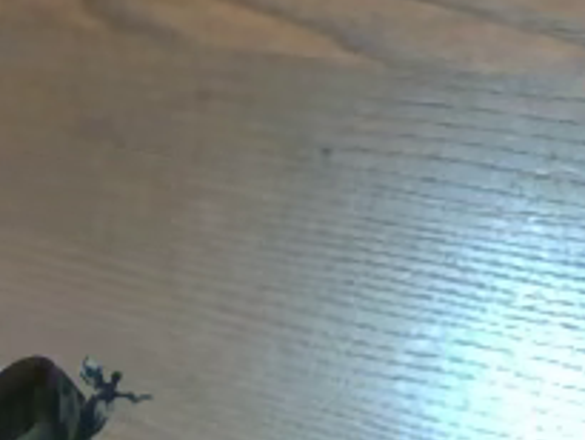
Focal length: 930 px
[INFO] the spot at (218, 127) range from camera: 31 centimetres.
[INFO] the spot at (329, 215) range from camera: 30 centimetres.
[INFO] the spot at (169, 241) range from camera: 33 centimetres.
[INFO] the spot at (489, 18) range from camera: 25 centimetres.
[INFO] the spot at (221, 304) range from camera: 33 centimetres.
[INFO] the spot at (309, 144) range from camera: 29 centimetres.
